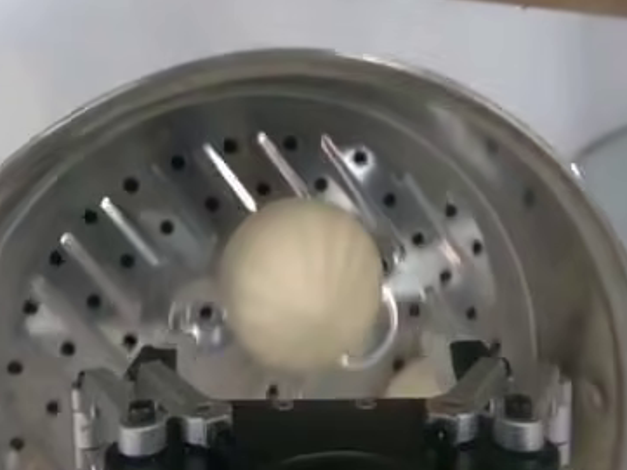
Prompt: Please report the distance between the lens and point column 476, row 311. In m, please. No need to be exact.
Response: 0.30 m

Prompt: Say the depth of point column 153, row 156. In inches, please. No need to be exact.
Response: 10 in

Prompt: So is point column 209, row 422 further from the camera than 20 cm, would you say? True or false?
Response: False

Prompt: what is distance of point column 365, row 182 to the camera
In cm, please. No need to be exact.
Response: 27 cm

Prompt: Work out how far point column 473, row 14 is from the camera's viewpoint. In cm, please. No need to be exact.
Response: 44 cm

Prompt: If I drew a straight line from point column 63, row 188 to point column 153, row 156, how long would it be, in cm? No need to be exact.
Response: 4 cm

